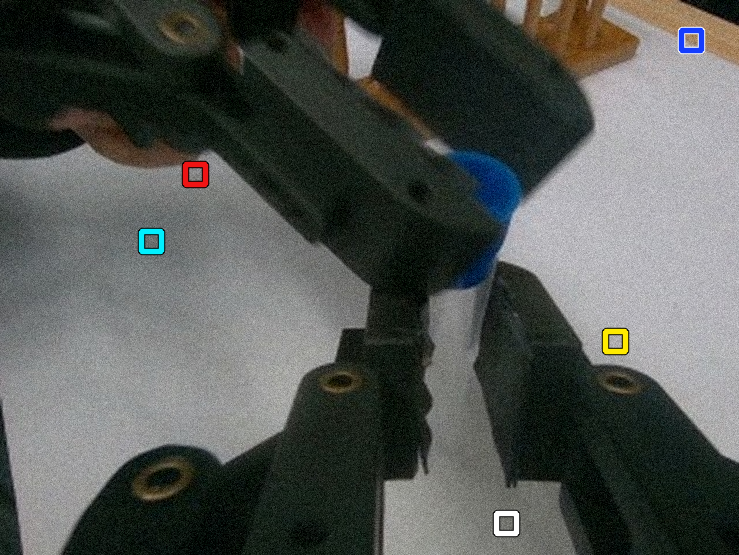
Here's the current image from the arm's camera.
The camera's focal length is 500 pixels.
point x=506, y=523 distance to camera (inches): 7.2
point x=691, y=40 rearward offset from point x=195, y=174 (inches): 3.8
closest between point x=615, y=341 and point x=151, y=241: point x=615, y=341
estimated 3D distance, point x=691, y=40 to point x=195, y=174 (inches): 16.7
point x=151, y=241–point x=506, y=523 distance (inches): 9.0
